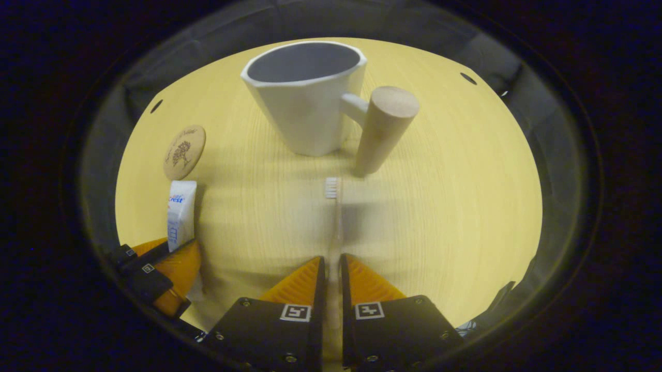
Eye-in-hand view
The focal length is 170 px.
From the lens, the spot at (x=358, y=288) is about 3.6 inches away.
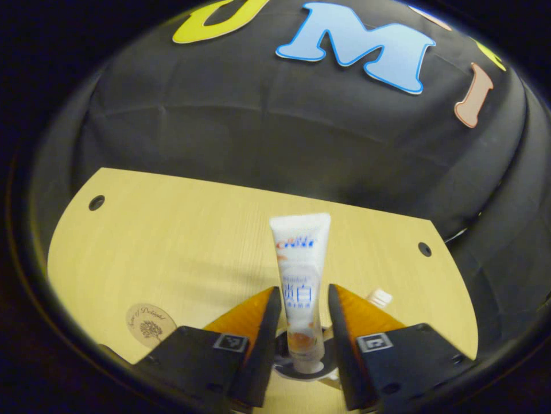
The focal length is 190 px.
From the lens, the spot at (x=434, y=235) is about 17.1 inches away.
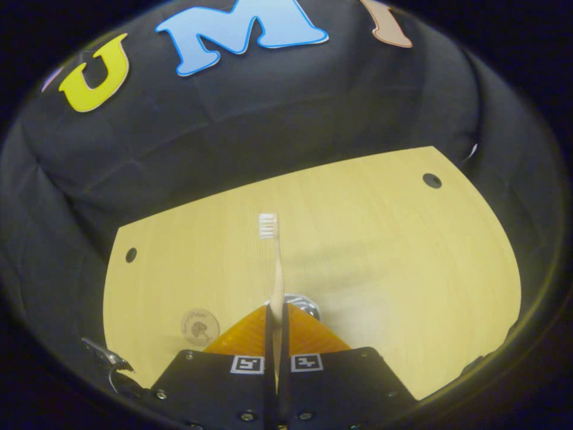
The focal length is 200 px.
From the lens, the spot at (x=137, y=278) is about 14.4 inches away.
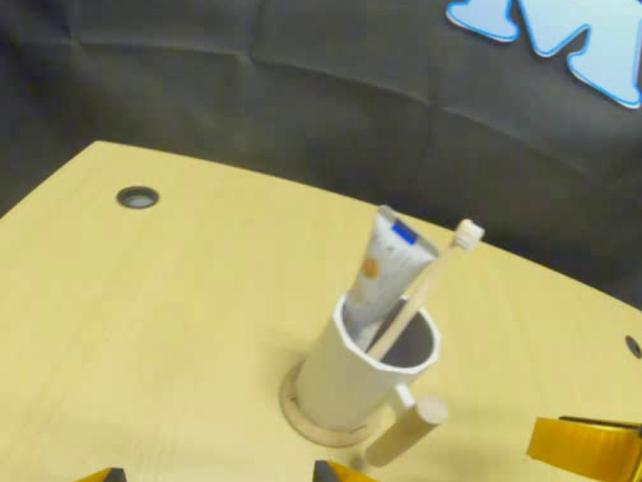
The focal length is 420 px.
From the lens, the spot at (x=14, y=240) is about 12.8 inches away.
